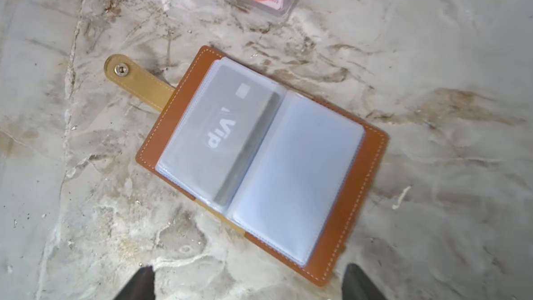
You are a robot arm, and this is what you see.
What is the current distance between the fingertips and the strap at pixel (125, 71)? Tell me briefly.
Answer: About 18.7 centimetres.
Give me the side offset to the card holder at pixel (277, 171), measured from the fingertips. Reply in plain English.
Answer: Roughly 2.1 centimetres to the right for the card holder at pixel (277, 171).
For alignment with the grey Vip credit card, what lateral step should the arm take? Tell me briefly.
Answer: From here, 2.7 centimetres to the left.
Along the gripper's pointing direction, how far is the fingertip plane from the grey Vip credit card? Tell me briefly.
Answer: 12.0 centimetres more.
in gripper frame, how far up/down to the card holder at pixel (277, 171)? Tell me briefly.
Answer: It's 4.0 centimetres down in the gripper's frame.
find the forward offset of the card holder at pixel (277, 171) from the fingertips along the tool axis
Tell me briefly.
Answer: I'd say 10.3 centimetres.
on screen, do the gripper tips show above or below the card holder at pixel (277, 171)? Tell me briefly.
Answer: In the photo, the gripper tips are below the card holder at pixel (277, 171).
